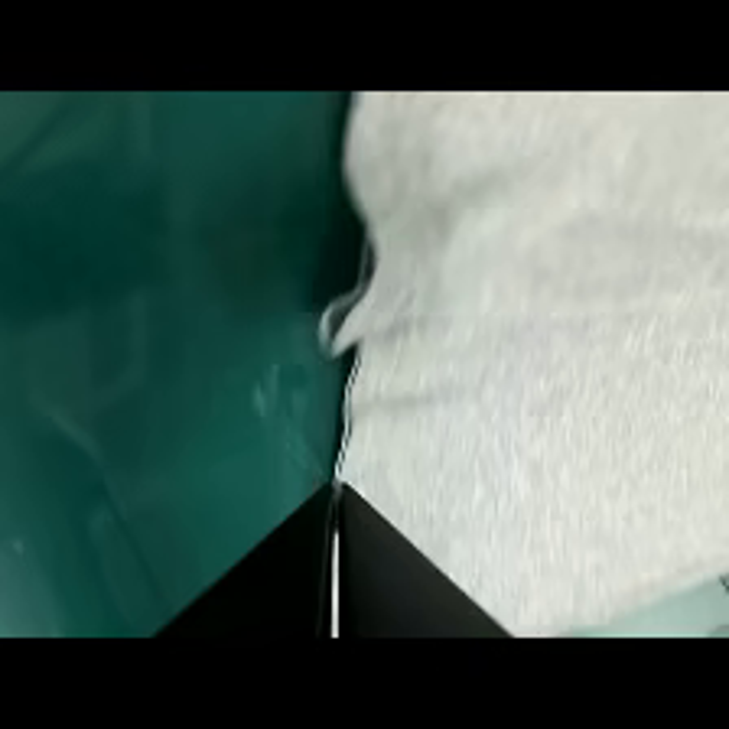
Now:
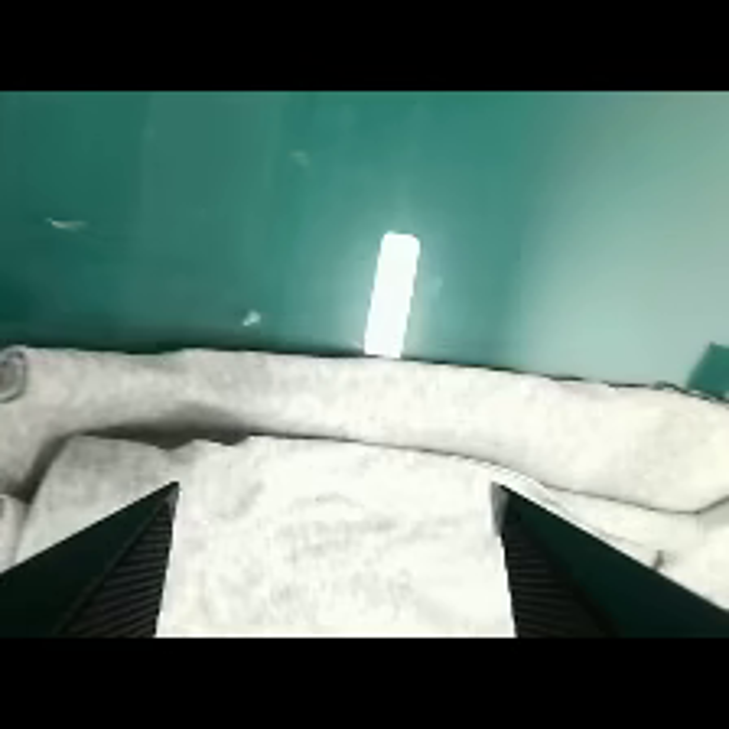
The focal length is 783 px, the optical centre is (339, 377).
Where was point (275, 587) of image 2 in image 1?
[581, 394]
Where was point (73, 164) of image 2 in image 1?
out of view
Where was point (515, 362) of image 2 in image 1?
out of view
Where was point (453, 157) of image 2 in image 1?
out of view
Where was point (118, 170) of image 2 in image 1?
out of view
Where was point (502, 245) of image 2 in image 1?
out of view
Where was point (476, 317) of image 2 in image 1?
out of view
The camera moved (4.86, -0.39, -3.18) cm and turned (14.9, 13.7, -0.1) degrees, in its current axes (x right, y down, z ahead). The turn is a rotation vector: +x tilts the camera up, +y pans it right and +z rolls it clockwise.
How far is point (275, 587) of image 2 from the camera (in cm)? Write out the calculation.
In image 1: (581, 394)
Lens distortion: small
Corrected for the turn = (581, 394) rotated by (-14.9, -13.7, 0.1) degrees = (391, 599)
Disparity in x = 391 - 275 = 116 px
Pixels from centre = 391 - 339 = 52 px
Depth = (focal length · move right - pixels from centre · move ahead) / disparity = (783 · 4.86 - 52 · (-3.18)) / 116 = (3805.38 - (-165.36)) / 116 = 3970.74 / 116 = 34.2 cm
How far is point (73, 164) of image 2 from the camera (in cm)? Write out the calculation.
In image 1: out of view, so can't triangulate
Depth ≈ 24.8 cm
